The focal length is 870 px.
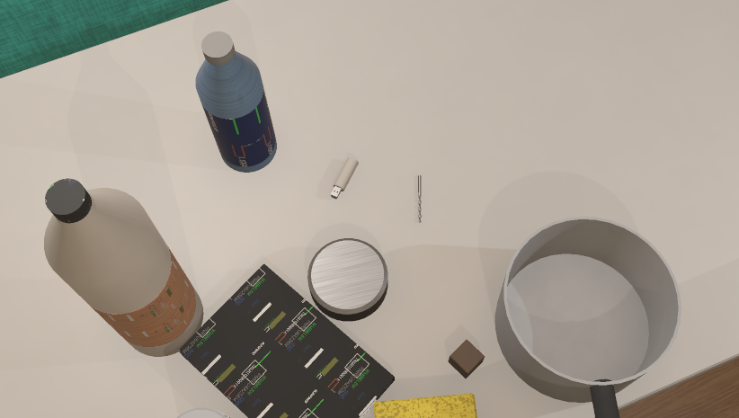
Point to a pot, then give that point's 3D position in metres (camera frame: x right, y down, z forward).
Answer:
(586,311), at (0.232, 0.109, 0.923)

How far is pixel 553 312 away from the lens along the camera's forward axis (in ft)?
3.027

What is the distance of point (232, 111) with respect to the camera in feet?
2.868

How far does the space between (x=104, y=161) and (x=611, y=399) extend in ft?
2.026

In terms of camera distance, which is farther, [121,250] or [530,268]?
[530,268]

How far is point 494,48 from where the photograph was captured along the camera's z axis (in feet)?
3.489

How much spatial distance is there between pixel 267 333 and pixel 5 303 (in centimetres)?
29.2

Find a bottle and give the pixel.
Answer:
(120, 266)

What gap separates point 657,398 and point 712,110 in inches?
30.63

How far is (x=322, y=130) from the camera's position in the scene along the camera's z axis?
1021mm

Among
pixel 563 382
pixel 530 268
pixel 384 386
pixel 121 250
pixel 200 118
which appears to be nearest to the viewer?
pixel 121 250

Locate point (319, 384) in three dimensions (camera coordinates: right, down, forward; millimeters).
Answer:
(-51, 179, 882)

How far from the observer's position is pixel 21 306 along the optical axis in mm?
939

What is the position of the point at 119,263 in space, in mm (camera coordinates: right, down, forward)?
(-202, 44, 697)

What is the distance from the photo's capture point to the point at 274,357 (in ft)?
2.932

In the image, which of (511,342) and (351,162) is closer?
(511,342)

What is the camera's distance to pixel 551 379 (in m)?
0.829

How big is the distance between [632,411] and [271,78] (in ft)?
3.249

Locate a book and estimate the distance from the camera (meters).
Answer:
(284, 358), 0.893 meters

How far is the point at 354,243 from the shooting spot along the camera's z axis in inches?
36.42
